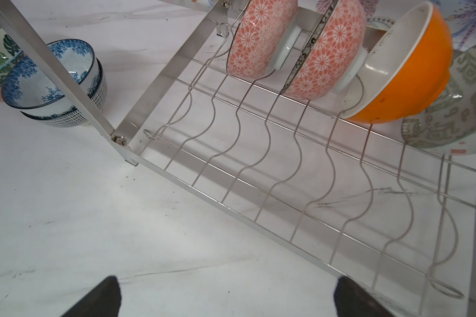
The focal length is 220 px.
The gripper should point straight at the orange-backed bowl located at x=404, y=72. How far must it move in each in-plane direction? 5.9 in to the right and 2.8 in up
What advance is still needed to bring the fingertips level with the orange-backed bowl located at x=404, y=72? Roughly 5.5 in
